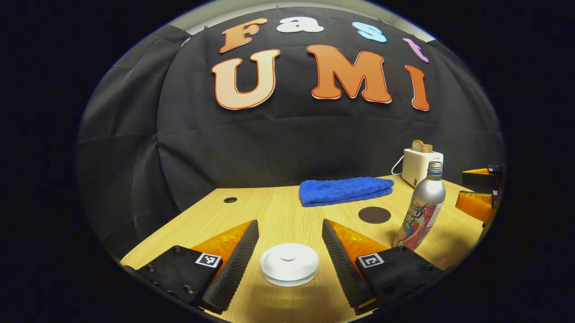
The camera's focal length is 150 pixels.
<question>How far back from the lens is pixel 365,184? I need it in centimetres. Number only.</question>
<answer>48.7</answer>
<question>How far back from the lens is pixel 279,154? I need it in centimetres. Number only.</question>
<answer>59.6</answer>
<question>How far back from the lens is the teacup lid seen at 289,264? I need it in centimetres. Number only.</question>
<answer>14.8</answer>
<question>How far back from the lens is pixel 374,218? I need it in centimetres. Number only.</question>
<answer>31.7</answer>
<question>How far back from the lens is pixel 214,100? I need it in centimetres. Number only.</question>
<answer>51.8</answer>
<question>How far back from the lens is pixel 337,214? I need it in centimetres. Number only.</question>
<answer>38.4</answer>
